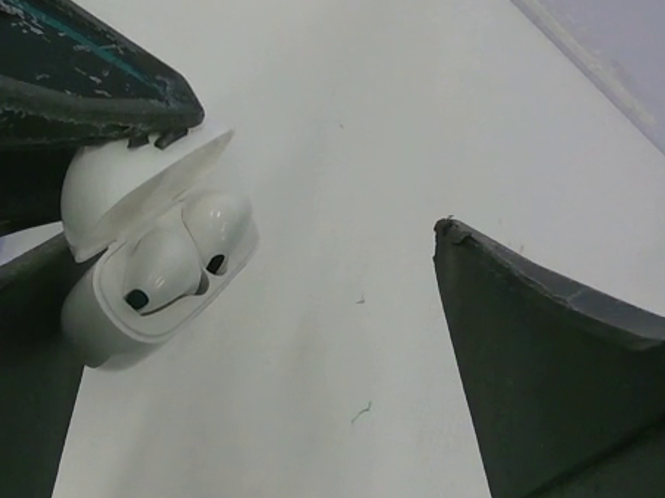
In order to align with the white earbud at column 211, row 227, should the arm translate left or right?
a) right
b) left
b
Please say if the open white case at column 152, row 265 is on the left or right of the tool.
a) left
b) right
a
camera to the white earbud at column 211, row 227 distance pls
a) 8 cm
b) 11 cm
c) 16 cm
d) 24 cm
b
